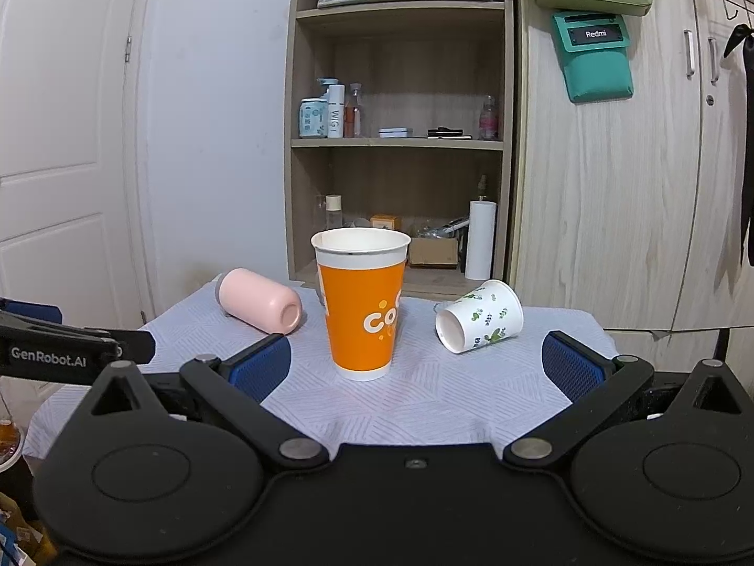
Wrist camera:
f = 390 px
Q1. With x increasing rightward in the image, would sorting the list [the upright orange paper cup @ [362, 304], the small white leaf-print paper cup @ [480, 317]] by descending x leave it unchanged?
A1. No

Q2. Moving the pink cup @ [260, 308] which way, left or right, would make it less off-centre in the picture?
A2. Right

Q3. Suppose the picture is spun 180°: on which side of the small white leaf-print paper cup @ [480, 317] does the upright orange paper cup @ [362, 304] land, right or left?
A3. Right

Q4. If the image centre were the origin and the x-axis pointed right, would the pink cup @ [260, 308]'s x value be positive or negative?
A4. Negative

